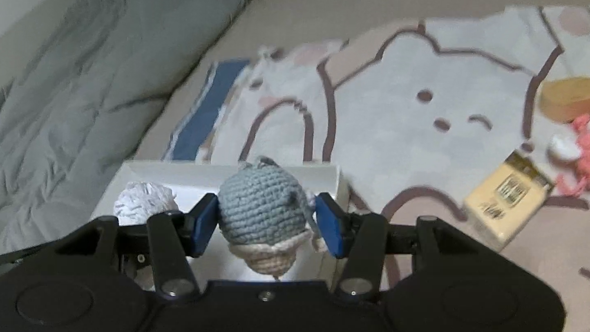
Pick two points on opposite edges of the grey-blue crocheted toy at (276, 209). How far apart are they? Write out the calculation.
True span ≈ 4.2 cm
Endpoints: (227, 246), (303, 189)
Span in pixels = √((303 − 227)² + (246 − 189)²) = 95 px
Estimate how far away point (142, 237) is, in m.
0.090
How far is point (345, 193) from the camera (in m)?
0.267
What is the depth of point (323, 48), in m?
0.473
